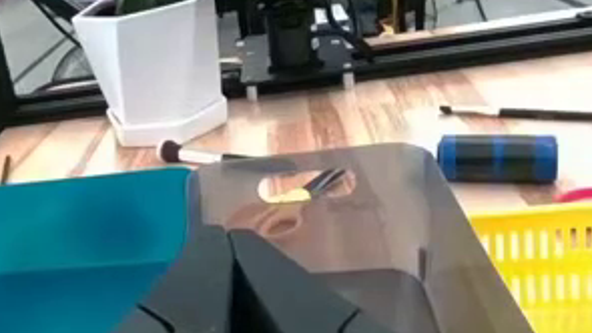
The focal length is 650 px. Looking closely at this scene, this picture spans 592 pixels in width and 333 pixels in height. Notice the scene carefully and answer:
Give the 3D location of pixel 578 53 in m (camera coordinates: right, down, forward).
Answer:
(0.295, -0.123, 0.763)

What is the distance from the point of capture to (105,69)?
62.3cm

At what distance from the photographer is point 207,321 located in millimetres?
72

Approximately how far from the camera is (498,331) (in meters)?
0.282

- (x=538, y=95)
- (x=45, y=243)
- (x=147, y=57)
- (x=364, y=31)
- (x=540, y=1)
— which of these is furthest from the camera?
(x=540, y=1)

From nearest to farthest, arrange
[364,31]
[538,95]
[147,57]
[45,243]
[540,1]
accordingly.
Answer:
[45,243]
[147,57]
[538,95]
[364,31]
[540,1]

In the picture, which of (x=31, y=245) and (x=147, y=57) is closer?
(x=31, y=245)

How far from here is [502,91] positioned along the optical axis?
68.7cm

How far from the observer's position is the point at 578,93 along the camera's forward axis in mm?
659

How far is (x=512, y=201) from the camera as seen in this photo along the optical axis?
48.8 cm

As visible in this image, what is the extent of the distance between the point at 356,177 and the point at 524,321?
0.508ft

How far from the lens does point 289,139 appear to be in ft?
2.068

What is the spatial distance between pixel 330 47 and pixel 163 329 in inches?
29.30

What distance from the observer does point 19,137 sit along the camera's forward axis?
72.4cm

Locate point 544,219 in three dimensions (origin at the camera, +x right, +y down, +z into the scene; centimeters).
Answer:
(12.3, 2.6, 36.2)

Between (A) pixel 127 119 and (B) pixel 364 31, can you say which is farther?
(B) pixel 364 31

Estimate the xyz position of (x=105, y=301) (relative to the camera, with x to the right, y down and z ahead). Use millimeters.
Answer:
(-125, 89, 417)

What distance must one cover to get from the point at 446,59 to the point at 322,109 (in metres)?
0.164

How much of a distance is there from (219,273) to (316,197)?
0.317m

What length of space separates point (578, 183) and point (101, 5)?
1.495ft

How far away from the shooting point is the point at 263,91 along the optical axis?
752 mm

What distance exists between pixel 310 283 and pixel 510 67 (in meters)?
0.710
